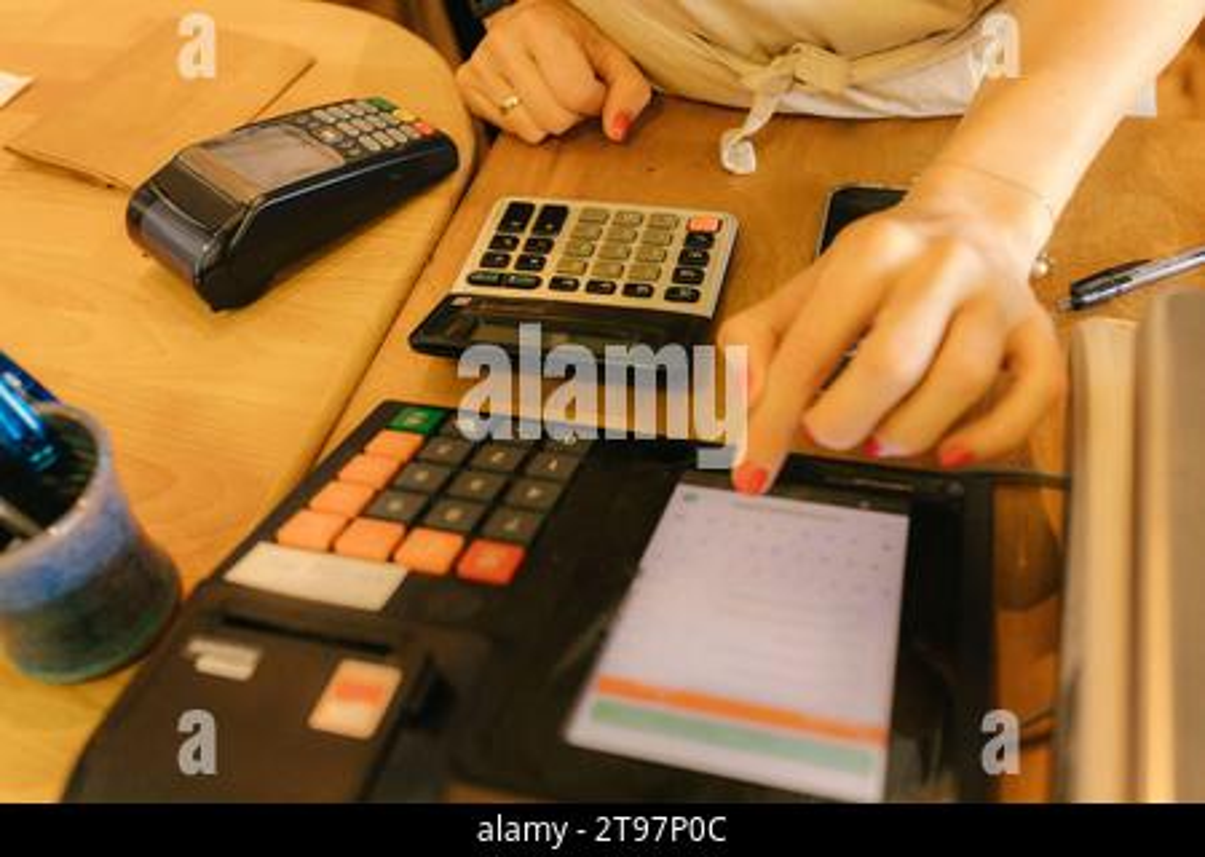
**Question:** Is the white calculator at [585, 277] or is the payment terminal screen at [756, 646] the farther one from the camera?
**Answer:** The white calculator.

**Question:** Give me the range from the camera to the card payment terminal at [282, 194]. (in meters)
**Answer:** 0.735 meters.

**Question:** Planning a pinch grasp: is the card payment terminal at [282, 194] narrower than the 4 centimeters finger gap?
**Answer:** No.

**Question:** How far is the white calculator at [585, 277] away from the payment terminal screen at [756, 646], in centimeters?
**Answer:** 22.0 centimeters.

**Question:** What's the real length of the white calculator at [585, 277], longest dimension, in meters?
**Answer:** 0.146 meters.

